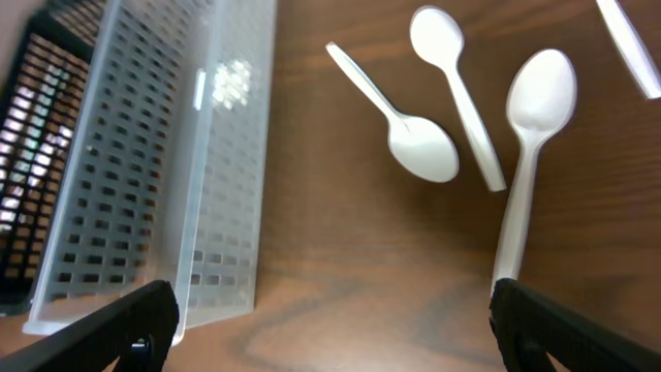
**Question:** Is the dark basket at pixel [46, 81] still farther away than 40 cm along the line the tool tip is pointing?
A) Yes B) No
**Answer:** B

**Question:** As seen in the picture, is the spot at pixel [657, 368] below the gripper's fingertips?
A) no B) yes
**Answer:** B

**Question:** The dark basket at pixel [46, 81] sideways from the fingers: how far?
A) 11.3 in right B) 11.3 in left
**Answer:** B

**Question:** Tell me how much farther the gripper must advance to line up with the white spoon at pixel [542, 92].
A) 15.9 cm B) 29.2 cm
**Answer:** A

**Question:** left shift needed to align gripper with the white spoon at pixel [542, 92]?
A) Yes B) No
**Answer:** B

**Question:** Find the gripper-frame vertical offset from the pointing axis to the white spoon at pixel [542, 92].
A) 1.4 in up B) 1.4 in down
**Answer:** A

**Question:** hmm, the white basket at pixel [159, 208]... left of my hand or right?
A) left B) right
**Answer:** A

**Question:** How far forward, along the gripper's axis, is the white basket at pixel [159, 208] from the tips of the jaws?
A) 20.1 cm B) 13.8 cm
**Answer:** A

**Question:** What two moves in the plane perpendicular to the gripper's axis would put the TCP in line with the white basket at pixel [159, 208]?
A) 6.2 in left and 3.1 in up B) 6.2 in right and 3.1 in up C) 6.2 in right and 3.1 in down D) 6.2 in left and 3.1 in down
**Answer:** D

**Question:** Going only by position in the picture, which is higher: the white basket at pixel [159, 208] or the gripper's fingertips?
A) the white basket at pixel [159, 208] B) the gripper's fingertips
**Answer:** A

